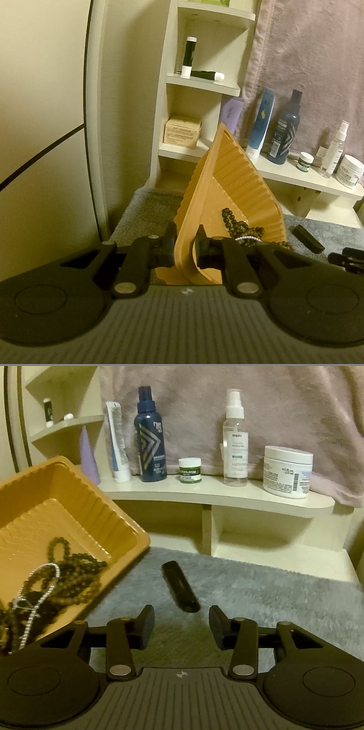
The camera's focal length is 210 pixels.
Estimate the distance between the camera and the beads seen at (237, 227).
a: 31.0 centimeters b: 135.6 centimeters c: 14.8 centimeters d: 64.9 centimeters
a
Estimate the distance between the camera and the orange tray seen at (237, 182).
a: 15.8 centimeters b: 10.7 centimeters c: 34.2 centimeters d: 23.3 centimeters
c
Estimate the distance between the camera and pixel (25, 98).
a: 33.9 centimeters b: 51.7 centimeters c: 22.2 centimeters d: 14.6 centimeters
c
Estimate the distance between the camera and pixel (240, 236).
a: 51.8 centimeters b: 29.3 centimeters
b
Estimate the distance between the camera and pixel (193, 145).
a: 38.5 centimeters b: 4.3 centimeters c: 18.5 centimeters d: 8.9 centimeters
a
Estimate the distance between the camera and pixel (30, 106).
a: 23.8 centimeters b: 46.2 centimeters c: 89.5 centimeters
a
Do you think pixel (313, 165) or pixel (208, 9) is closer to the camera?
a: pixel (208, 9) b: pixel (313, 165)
a
